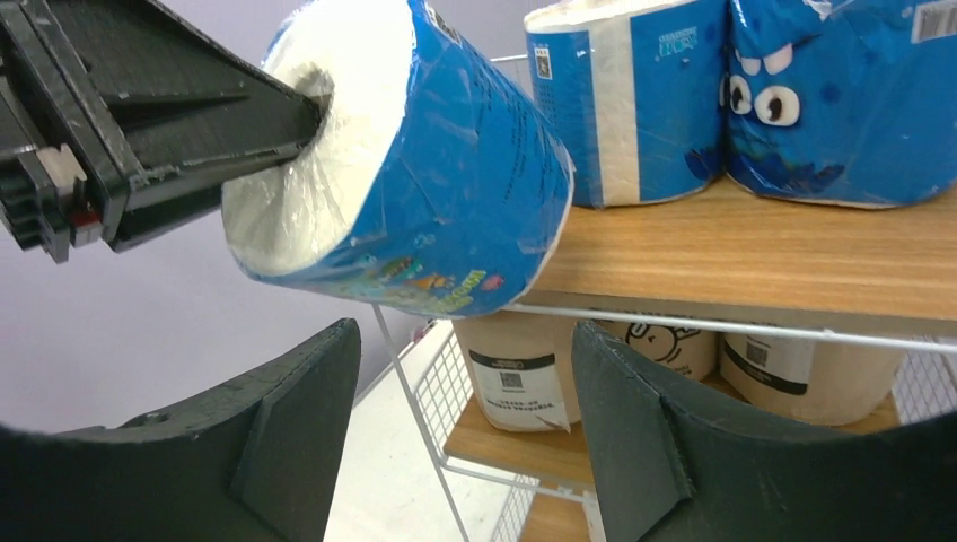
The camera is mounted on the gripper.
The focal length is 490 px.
Aligning the TCP with the tan roll at (818, 383) requires a shift to the right.
The lateral offset of the blue roll at (842, 81) from the gripper fingertips is 15.9 centimetres to the right.
To be level with the tan roll at (818, 383), the gripper must still advance 5.5 centimetres.
